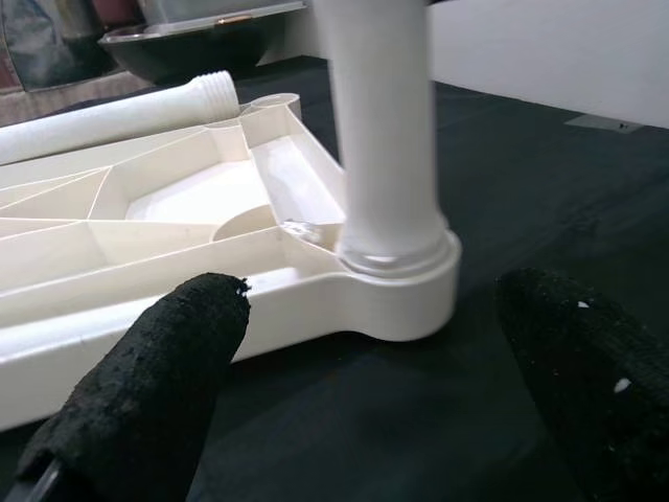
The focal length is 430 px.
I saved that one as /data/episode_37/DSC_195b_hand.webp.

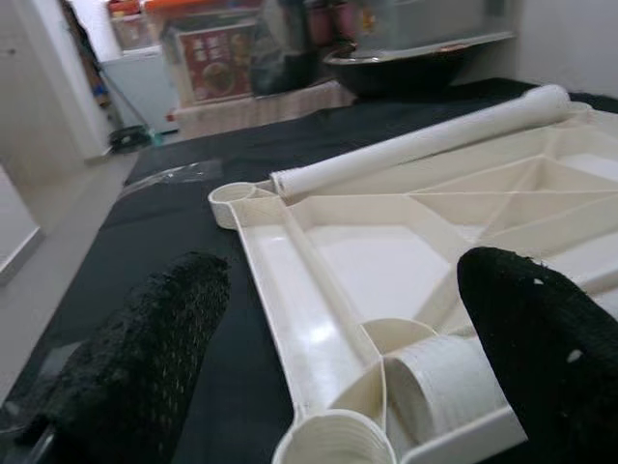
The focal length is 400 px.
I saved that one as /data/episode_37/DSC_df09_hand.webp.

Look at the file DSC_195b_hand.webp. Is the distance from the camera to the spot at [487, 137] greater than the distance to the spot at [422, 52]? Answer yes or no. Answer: Yes.
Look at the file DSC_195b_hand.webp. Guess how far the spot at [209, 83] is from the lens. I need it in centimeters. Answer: About 40.4 cm.
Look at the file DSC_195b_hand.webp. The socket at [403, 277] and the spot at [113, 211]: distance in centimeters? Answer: About 22.6 cm.
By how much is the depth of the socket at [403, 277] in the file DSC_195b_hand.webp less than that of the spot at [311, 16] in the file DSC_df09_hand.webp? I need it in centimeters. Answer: 93.7 cm.
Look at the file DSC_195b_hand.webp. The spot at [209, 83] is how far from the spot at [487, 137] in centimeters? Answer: About 26.8 cm.
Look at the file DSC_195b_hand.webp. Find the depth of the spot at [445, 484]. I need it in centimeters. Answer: About 14.1 cm.
